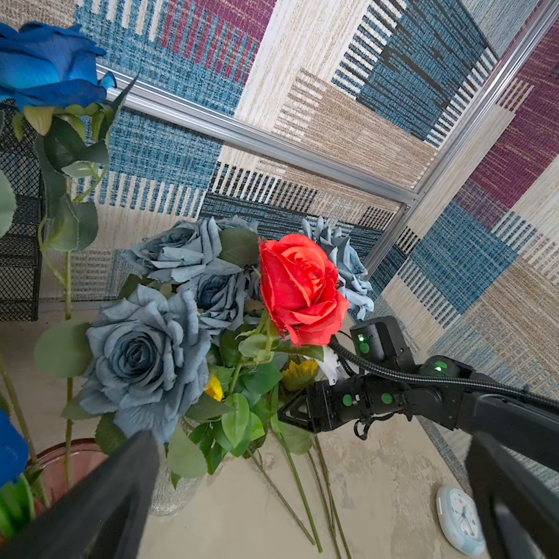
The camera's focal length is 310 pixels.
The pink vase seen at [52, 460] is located 27.1cm from the end effector's fingertips.
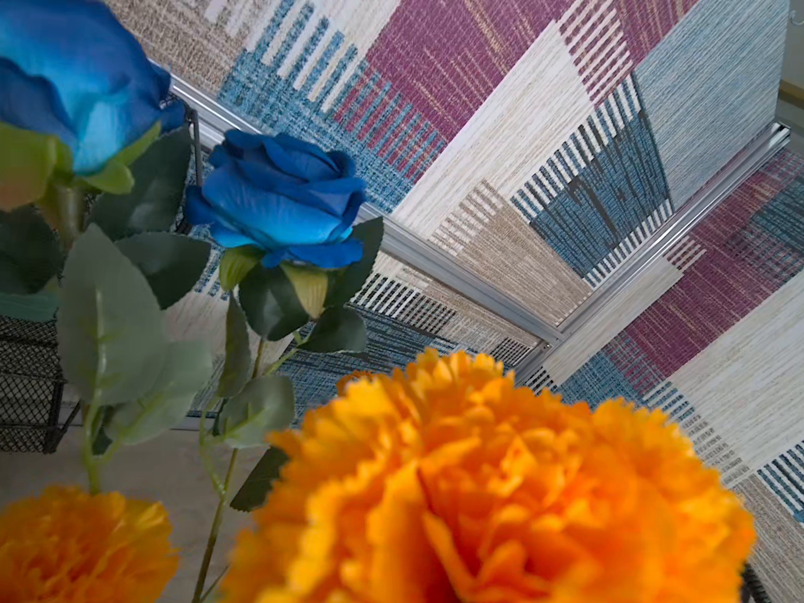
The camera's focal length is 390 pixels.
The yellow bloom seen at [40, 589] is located 12.3cm from the end effector's fingertips.
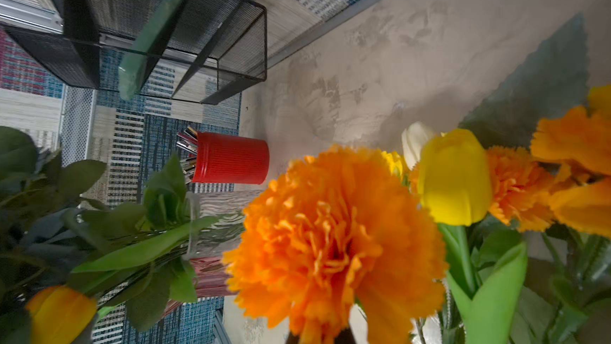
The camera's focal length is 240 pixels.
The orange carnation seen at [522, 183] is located 11.2cm from the end effector's fingertips.
